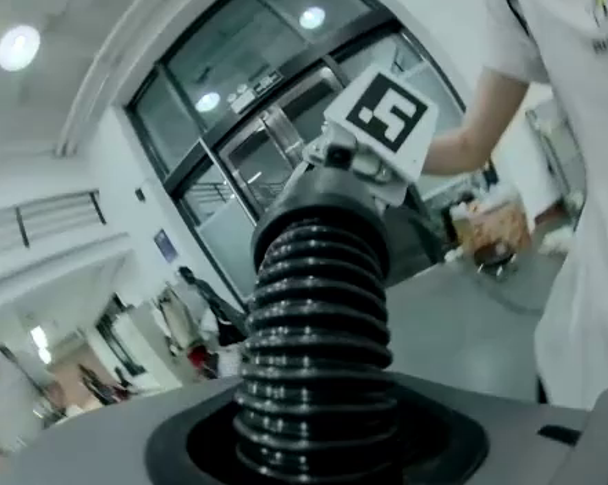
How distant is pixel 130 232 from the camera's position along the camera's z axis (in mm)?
2887

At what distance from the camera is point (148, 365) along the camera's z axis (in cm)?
303.4

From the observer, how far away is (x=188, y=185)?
2.90 meters

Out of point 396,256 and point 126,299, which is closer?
point 396,256

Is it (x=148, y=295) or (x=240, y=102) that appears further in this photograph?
(x=148, y=295)

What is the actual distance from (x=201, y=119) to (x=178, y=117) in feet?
1.61

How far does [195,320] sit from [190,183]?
1925mm

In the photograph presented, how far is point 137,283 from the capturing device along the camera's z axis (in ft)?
10.34

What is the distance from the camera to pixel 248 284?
9.874 ft

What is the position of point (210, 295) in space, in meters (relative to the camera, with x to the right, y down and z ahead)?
(-1.222, 0.662, 2.526)

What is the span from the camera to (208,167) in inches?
108.41

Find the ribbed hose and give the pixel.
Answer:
(316, 323)

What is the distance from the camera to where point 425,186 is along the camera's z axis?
2110 mm

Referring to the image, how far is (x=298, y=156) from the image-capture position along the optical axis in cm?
232.5

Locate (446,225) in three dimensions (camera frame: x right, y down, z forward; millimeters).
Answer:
(1712, -252, 2229)

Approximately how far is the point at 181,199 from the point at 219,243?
0.95 m

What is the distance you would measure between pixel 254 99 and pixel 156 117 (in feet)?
6.41

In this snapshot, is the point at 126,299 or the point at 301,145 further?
the point at 126,299
